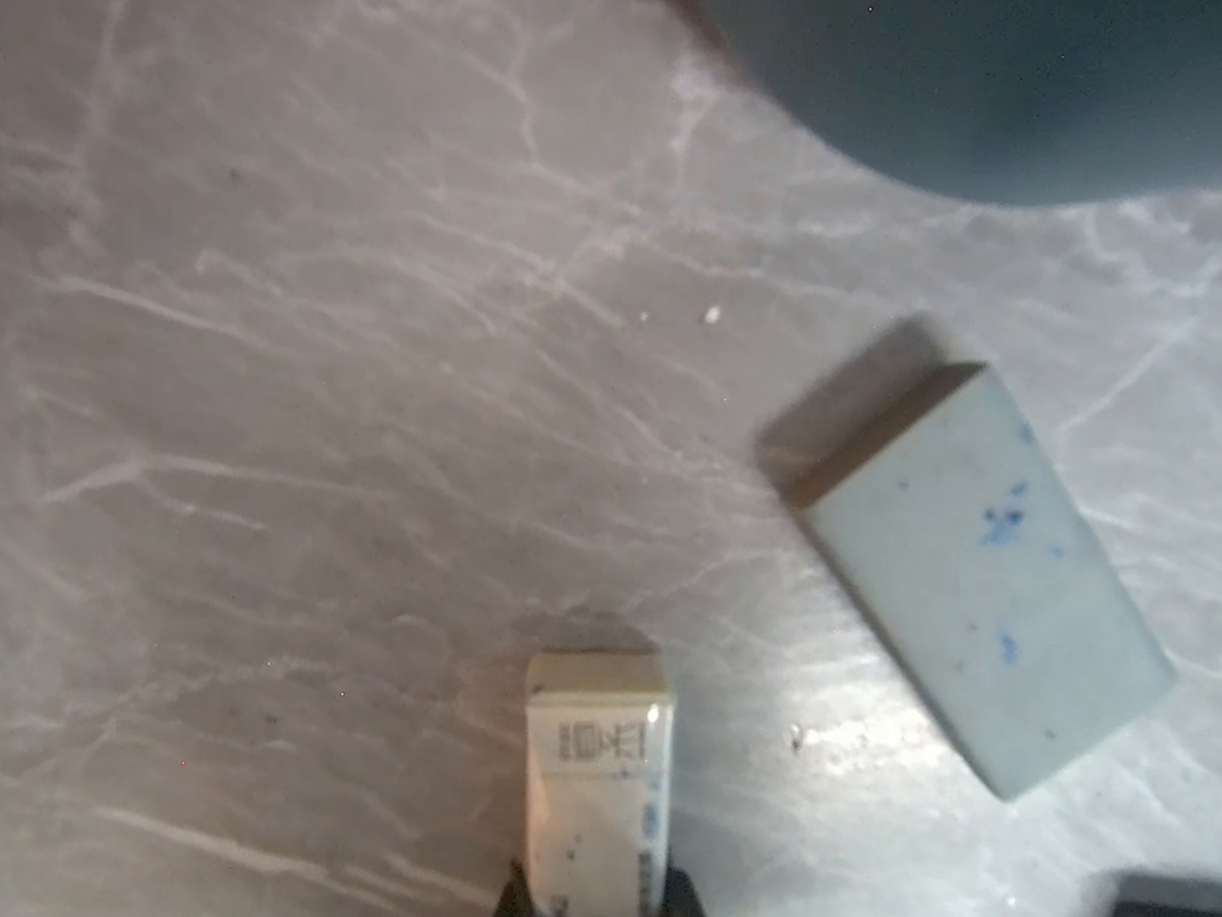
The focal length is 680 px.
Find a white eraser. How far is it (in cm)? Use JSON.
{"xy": [598, 696], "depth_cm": 8.0}
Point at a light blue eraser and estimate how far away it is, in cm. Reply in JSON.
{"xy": [940, 516], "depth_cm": 7.5}
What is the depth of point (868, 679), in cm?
9.0
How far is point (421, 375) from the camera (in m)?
0.08
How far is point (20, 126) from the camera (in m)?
0.08
